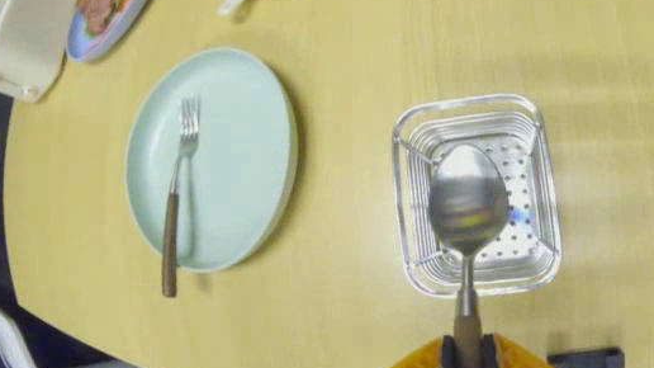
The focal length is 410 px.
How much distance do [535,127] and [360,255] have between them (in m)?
0.169

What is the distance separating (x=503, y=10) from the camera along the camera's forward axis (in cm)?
28.3

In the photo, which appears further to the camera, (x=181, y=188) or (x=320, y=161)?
(x=181, y=188)

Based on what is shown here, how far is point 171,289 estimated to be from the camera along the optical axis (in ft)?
1.081

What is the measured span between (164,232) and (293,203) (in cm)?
12.9

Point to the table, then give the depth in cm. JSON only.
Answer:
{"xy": [652, 78], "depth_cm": 22.5}

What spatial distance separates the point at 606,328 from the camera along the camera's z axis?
22.1cm

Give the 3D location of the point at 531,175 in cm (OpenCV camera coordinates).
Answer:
(14.1, -0.6, 25.8)

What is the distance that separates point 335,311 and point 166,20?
16.60 inches

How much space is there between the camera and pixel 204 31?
41.4cm

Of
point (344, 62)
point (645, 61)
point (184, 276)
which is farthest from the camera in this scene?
point (184, 276)

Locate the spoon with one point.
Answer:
[469,202]

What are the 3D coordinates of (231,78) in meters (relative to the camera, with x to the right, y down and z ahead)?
(-0.097, -0.109, 0.370)

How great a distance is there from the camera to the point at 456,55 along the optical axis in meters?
0.295

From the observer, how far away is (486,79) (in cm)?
28.3

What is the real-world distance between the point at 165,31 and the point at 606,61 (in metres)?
0.478

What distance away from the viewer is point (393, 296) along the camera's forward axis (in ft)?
0.961

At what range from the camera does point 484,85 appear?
0.927ft
